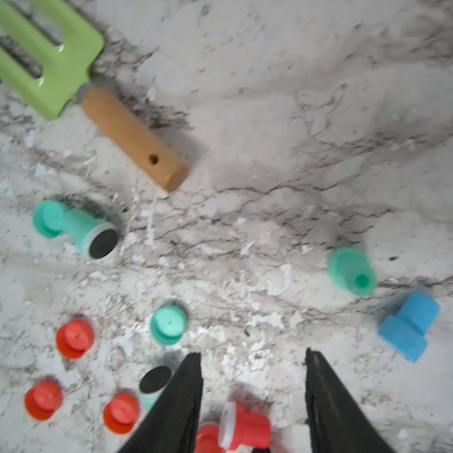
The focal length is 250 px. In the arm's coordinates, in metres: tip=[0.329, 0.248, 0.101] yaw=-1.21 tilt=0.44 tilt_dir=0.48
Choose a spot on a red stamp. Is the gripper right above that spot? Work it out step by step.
Red stamp: at (245, 425)
Going straight down, the gripper lands at: (255, 295)
Offset right in the picture ~ -0.005 m
Offset up in the picture ~ -0.078 m
Picture right, in the arm's axes = (cos(yaw), sin(yaw)) = (cos(-1.21), sin(-1.21)) = (0.353, -0.936)
Picture up, in the arm's axes = (-sin(yaw), cos(yaw)) = (0.936, 0.353)
Move = offset right * picture right + offset up * picture up = -0.005 * (0.353, -0.936) + (-0.078) * (0.936, 0.353) = (-0.075, -0.023) m
New position = tip + move = (0.329, 0.248) + (-0.075, -0.023) = (0.254, 0.225) m
Length of the move = sqrt((-0.075)**2 + (-0.023)**2) = 0.078 m
Lined up (within 0.02 m)? 0.078 >= 0.02, so no
